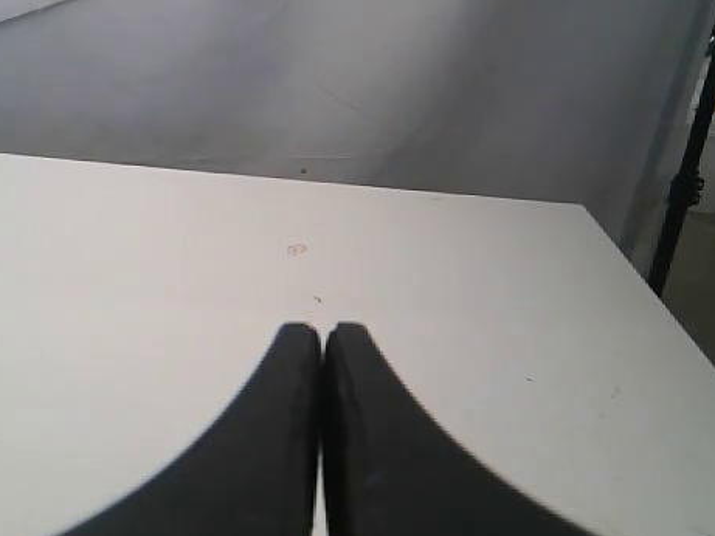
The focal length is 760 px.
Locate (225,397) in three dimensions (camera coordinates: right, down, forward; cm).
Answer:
(-7.4, 7.2, 43.3)

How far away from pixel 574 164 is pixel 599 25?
0.188 meters

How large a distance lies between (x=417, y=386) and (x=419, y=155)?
0.586 meters

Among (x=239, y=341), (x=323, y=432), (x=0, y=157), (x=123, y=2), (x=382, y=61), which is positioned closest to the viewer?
(x=323, y=432)

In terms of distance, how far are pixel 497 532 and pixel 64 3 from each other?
92.6 cm

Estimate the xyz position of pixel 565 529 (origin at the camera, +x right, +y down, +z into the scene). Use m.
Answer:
(0.017, 0.021, 0.066)

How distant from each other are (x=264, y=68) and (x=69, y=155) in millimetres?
276

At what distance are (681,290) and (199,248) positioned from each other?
1856 millimetres

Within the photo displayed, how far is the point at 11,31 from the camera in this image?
86.4cm

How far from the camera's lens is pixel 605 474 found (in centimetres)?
42.9

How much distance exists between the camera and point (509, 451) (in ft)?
1.419

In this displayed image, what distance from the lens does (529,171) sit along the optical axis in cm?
104.3

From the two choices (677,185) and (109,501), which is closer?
(109,501)

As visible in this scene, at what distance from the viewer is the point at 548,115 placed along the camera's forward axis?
100.4 centimetres

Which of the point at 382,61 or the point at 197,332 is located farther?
the point at 382,61

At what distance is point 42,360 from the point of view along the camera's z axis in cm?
43.7

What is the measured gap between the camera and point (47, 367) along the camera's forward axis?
0.431 m

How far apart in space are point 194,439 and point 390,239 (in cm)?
27.3

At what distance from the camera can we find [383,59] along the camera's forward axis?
0.940m

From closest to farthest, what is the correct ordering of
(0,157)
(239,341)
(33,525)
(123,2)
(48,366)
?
1. (33,525)
2. (48,366)
3. (239,341)
4. (0,157)
5. (123,2)

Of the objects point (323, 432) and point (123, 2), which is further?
point (123, 2)

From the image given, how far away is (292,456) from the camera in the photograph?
0.079 m

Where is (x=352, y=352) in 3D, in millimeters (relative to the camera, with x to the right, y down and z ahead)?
(-1, 12, 106)
